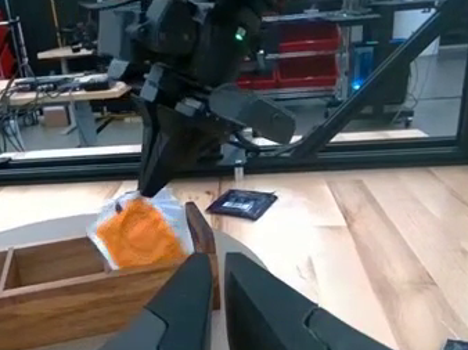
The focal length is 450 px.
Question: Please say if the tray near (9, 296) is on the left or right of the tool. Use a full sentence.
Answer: To reach the tray near (9, 296), the hand has to go left.

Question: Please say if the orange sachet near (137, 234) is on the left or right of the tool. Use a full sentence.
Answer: To reach the orange sachet near (137, 234), the hand has to go left.

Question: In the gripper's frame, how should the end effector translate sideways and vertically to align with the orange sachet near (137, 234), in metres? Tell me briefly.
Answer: Move the gripper 0.04 metres left and 0.09 metres down.

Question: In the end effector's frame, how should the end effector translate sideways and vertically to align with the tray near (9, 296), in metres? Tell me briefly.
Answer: It's 0.13 metres left and 0.12 metres down.

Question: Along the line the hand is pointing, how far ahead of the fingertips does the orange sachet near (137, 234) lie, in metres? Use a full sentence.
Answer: In the pointing direction, the distance still to close between the jaws and the orange sachet near (137, 234) is 0.23 metres.

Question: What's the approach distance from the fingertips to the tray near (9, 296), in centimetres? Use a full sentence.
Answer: Only counting the approach direction, the tray near (9, 296) is forward of the fingertip plane by 17 centimetres.

